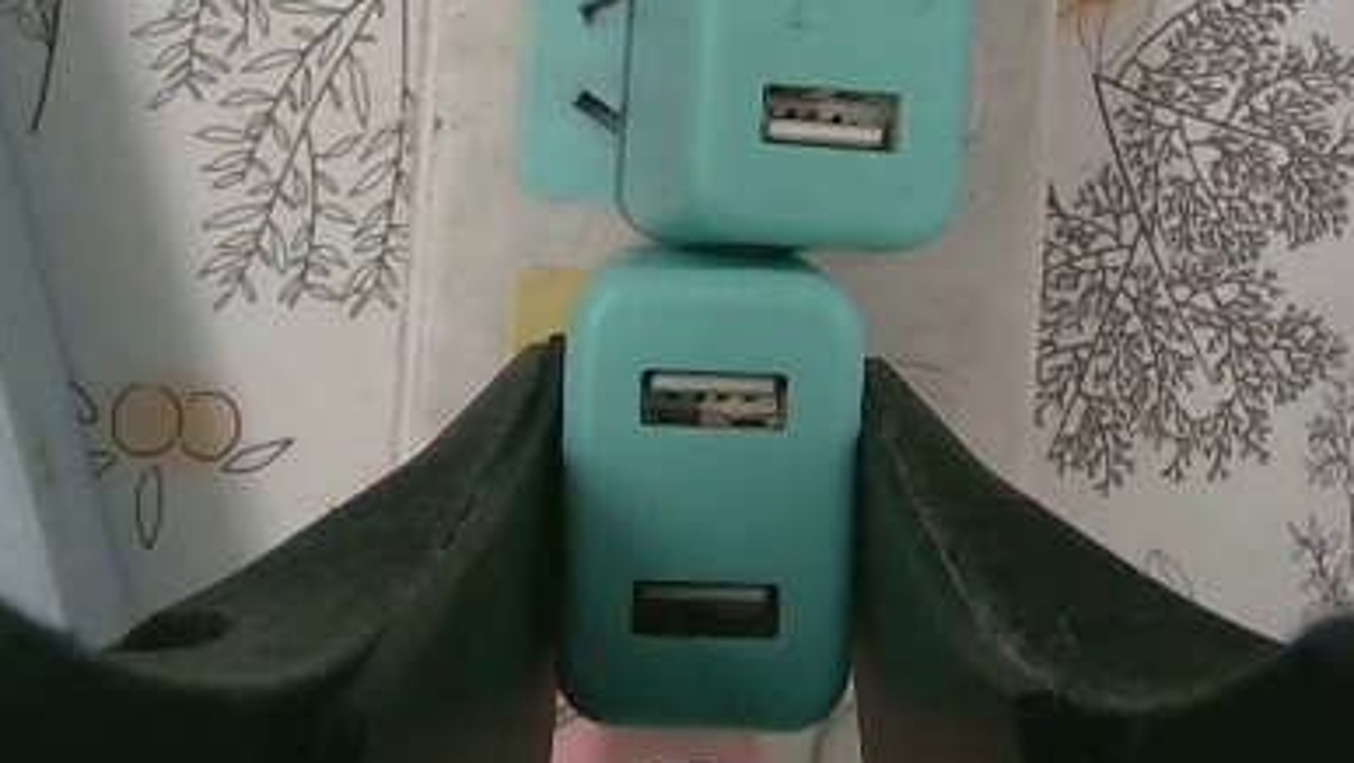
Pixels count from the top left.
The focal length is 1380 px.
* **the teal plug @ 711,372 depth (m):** 0.120
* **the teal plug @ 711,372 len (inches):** 1.6
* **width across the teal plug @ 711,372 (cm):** 2.5
